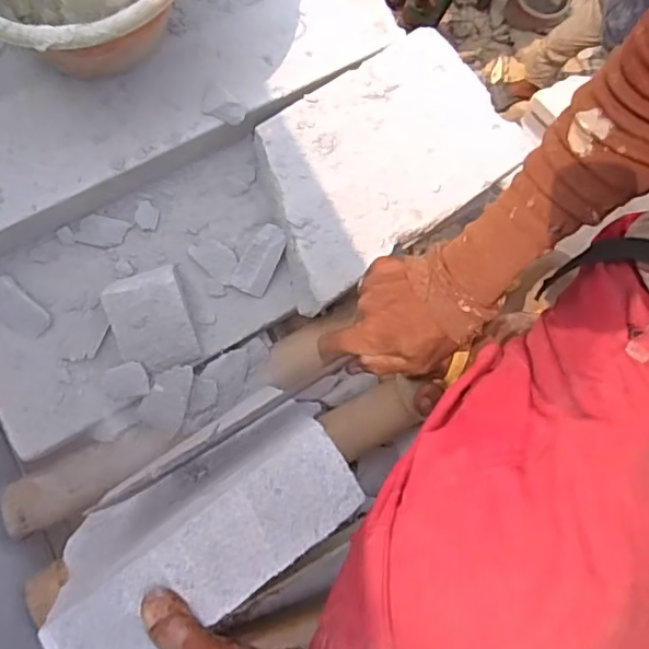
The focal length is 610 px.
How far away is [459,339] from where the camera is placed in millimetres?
454

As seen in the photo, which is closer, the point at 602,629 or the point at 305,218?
the point at 602,629

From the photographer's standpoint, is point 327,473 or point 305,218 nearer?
point 327,473

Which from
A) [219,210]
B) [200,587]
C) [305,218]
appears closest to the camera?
[200,587]

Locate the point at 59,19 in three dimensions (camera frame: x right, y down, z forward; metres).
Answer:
(-0.270, -0.309, 0.559)

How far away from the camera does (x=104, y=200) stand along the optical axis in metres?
0.66

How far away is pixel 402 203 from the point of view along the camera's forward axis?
63.7 centimetres

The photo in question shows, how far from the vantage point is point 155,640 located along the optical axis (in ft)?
1.24

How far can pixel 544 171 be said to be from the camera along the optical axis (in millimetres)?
399

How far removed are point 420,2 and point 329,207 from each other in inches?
82.40

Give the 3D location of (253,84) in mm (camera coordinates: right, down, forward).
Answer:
(-80, -266, 633)

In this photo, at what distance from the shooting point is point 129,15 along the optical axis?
1.477ft

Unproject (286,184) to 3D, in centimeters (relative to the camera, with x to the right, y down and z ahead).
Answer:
(-4.1, -14.9, 61.8)

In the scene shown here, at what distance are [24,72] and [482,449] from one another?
1.861ft

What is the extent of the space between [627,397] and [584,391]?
21 mm

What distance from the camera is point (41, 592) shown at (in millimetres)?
654

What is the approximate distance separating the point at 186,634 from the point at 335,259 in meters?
0.35

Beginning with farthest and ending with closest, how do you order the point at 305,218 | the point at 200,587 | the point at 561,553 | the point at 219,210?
1. the point at 219,210
2. the point at 305,218
3. the point at 200,587
4. the point at 561,553

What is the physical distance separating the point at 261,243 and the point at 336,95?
0.18m

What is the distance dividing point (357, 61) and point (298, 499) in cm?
48.2

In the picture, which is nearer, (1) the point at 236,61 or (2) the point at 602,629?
(2) the point at 602,629

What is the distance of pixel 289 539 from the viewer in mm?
404

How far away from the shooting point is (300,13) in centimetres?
65.1
